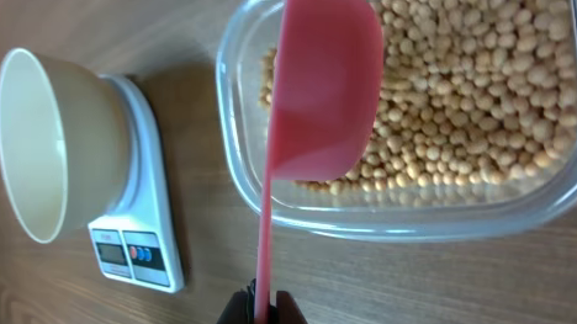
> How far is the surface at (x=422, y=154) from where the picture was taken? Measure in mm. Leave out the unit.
193
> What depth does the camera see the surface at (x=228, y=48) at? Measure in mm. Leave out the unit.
205
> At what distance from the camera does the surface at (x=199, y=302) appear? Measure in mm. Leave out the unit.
368
